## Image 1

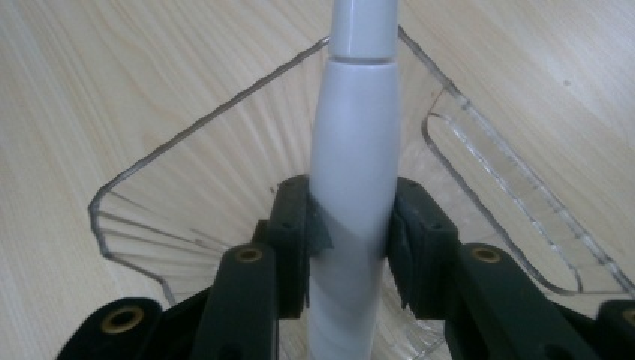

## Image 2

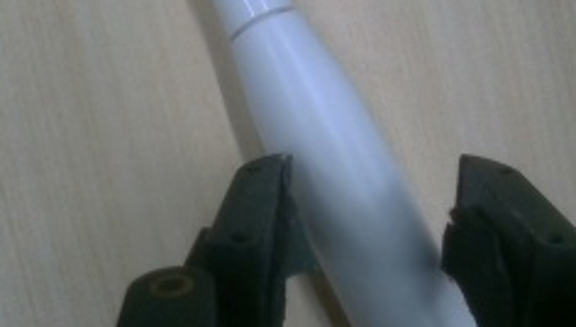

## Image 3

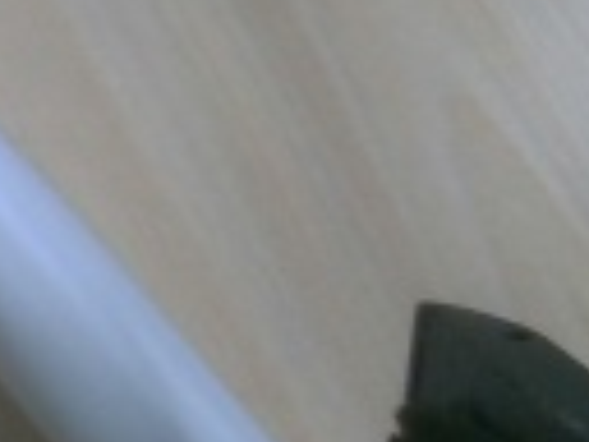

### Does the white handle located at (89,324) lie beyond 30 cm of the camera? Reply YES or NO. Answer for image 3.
NO.

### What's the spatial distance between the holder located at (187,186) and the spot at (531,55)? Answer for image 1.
About 23.6 cm.

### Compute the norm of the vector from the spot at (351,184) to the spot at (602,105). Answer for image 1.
About 21.0 cm.

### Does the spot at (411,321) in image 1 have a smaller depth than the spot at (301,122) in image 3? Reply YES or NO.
YES.

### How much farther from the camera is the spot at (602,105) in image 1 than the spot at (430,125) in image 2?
6.9 cm.

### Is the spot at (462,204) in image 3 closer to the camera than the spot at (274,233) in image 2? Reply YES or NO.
NO.

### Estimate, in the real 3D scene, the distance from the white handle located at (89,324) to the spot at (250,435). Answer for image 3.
About 2.8 cm.

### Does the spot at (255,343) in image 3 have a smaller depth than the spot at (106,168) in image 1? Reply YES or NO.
YES.

